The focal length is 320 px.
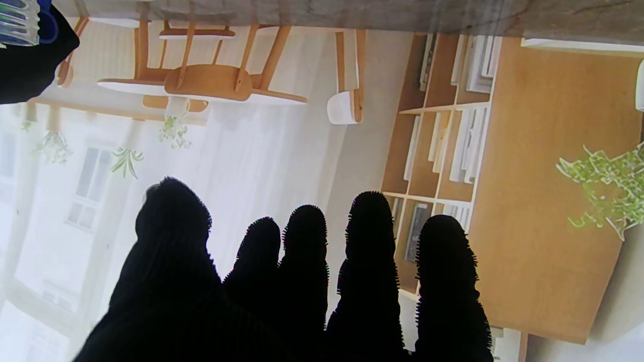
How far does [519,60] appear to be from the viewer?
1.416 feet

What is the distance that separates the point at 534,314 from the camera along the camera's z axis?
396 mm

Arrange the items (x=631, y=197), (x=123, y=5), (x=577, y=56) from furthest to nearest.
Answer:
(x=123, y=5), (x=577, y=56), (x=631, y=197)

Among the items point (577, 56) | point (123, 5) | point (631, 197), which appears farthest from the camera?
point (123, 5)

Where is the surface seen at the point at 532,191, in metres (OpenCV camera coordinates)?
(0.248, 0.013, 0.401)

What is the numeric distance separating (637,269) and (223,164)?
0.532m

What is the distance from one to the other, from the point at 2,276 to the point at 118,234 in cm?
33.3

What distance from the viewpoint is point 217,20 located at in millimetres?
507

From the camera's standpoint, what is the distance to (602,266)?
0.383 m

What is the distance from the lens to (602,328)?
0.389 meters

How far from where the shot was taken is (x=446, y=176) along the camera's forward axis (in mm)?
421

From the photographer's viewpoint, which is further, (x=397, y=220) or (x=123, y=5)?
(x=123, y=5)

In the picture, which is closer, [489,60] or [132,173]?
[489,60]

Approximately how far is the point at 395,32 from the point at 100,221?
573mm

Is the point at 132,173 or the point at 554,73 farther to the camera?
the point at 132,173

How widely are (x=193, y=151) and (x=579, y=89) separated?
52.9cm

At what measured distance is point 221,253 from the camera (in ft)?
1.545

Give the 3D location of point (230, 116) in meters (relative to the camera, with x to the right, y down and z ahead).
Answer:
(-0.145, -0.102, 0.501)

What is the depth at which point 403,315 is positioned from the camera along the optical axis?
415 millimetres

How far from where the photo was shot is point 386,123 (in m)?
0.449

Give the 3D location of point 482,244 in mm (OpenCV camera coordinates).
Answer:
(193, 77, 401)

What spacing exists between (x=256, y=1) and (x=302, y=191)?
255mm

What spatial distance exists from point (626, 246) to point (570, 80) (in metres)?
0.203
